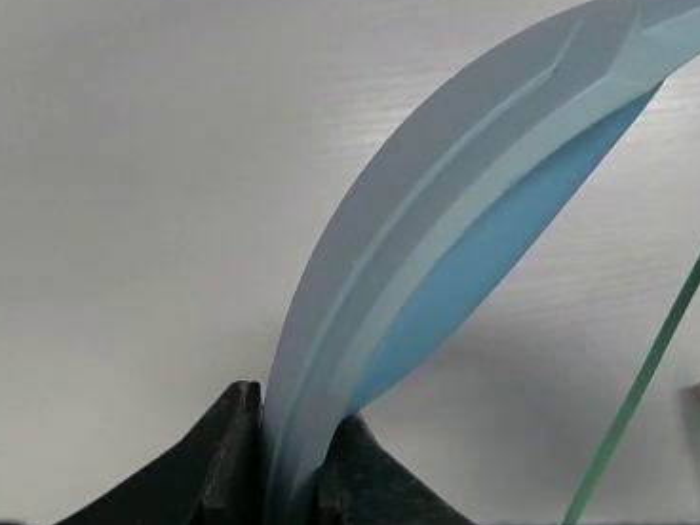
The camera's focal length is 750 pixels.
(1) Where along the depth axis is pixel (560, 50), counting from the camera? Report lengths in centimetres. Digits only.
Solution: 10.3
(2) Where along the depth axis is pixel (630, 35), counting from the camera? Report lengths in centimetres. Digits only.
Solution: 10.0
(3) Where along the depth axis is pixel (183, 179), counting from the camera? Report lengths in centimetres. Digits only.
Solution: 32.2
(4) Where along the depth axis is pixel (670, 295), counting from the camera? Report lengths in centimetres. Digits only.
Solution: 32.7
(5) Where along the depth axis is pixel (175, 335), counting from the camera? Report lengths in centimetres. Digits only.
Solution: 31.7
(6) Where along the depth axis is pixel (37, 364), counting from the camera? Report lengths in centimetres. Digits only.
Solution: 31.4
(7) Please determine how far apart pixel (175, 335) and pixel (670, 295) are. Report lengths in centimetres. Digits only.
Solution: 21.5
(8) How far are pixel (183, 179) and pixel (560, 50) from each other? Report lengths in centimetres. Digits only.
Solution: 24.1
